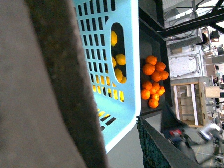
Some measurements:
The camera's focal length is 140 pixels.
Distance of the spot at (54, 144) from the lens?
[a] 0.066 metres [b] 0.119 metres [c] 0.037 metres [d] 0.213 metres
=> [a] 0.066 metres
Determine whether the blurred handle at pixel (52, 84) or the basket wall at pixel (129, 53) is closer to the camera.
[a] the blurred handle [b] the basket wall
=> [a] the blurred handle
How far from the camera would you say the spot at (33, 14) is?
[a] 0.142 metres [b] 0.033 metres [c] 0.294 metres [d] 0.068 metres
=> [d] 0.068 metres
